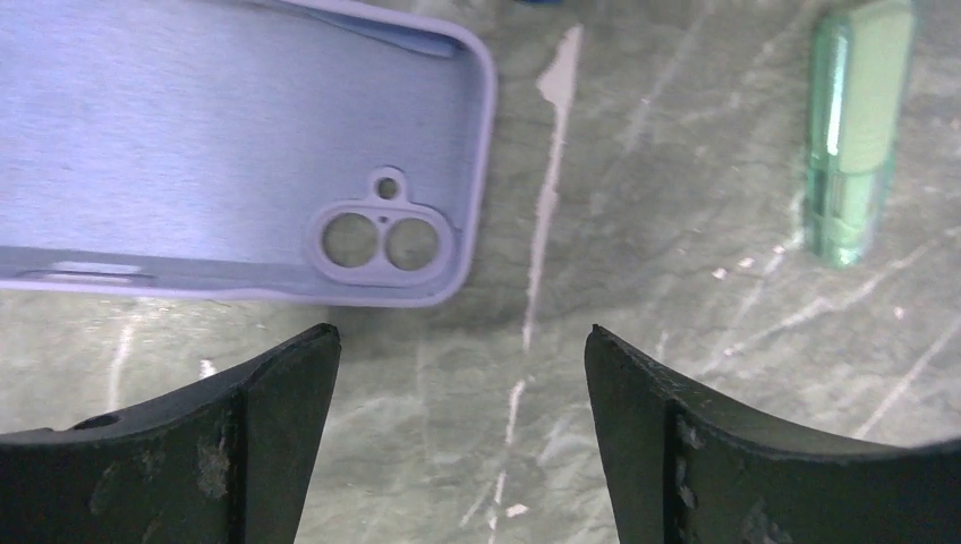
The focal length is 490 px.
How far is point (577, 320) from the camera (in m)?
0.169
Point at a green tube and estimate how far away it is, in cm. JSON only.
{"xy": [866, 34], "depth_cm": 13.7}
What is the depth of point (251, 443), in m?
0.093
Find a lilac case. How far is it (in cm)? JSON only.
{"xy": [228, 127], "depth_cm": 12.3}
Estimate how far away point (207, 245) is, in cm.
13.5
